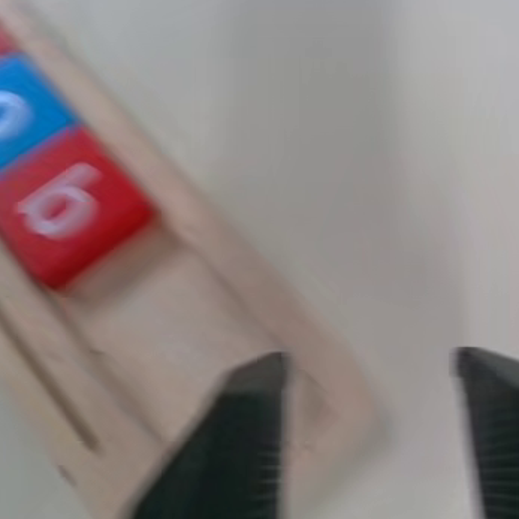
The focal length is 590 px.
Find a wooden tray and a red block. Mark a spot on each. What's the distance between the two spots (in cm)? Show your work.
Wooden tray: at (115, 359), depth ≈ 13.1 cm
Red block: at (62, 205), depth ≈ 13.7 cm
Offset across the image ≈ 3.9 cm
Depth offset = 13.7 - 13.1 = 0.6 cm
Total distance = √(offset across the image² + depth offset²) = √(3.9² + 0.6²) = 3.9 cm
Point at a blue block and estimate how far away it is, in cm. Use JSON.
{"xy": [2, 111], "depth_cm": 14.6}
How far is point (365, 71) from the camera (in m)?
0.171
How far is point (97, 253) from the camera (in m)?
0.136
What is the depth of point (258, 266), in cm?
14.0
